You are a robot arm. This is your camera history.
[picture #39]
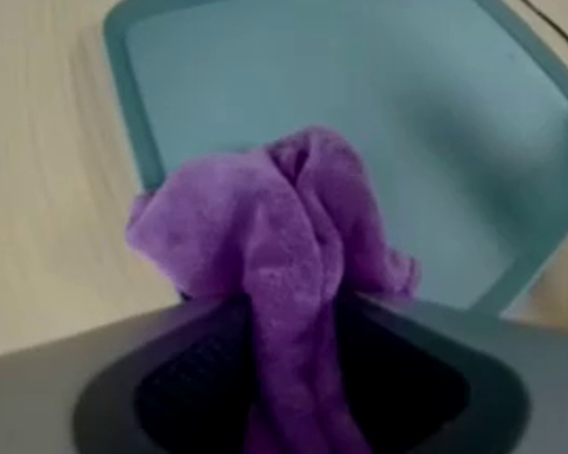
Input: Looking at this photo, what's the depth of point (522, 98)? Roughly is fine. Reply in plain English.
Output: Approximately 204 mm.
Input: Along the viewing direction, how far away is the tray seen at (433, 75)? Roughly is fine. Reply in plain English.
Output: 188 mm, roughly.
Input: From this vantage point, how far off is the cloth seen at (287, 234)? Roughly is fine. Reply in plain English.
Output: About 114 mm from the camera.
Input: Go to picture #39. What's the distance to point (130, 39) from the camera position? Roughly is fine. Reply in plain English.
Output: Looks like 149 mm.
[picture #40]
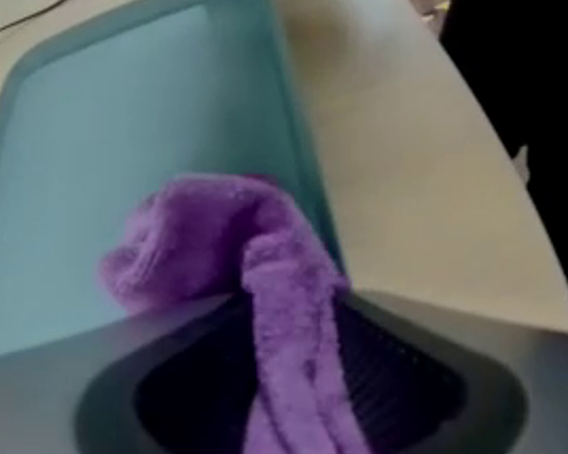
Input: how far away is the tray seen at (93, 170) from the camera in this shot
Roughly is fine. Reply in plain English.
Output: Approximately 171 mm.
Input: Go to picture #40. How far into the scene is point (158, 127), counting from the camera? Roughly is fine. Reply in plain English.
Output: 169 mm, roughly.
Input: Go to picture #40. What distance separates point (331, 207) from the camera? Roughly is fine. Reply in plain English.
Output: Roughly 143 mm.
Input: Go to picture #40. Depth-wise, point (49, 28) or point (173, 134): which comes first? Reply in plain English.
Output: Point (173, 134), by the look of it.
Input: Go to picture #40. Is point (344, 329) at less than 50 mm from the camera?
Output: No.
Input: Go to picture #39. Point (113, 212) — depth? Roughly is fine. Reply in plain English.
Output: 126 mm from the camera.
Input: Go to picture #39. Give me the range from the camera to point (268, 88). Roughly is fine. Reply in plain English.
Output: The depth is 158 mm.
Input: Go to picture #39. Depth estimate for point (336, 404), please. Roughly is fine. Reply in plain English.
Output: It's roughly 121 mm from the lens.
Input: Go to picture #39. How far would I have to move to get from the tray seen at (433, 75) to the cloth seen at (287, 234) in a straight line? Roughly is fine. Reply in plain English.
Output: They're about 162 mm apart.
